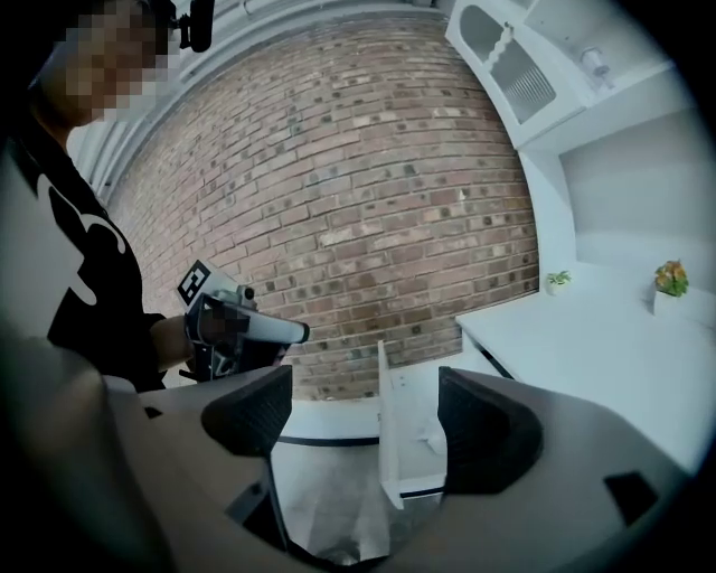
**Which object, the spot at (364, 298) or the spot at (496, 339), has more distance to the camera? Reply in plain English.**
The spot at (364, 298) is deeper.

**How much distance separates the camera from the spot at (293, 177)? Reply in plain English.**
Around 546 millimetres.

**How far off is the spot at (414, 410) from whoever took this picture? Reply in plain English.**
Depth: 417 millimetres.

